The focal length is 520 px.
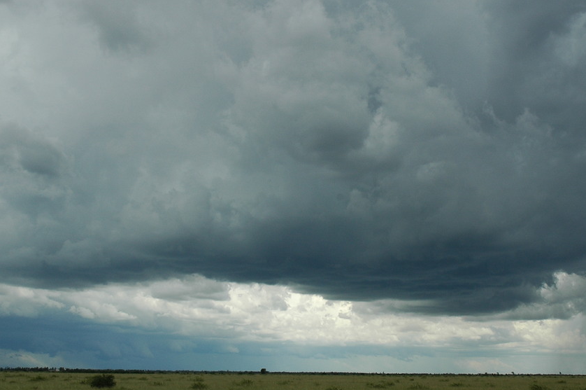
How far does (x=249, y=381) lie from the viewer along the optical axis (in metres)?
77.6

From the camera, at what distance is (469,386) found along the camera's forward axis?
6787cm

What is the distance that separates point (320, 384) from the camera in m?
74.4

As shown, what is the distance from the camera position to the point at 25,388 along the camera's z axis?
5386cm
